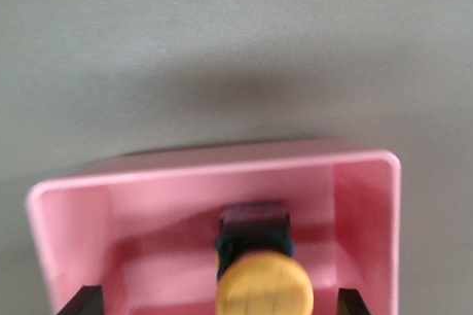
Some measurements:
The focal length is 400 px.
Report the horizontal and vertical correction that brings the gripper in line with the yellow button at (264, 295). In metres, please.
0.016 to the right; 0.006 up
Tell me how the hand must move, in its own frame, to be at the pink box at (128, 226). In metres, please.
0.059 to the left; 0.010 up; 0.067 forward
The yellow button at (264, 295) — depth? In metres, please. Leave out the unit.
0.154
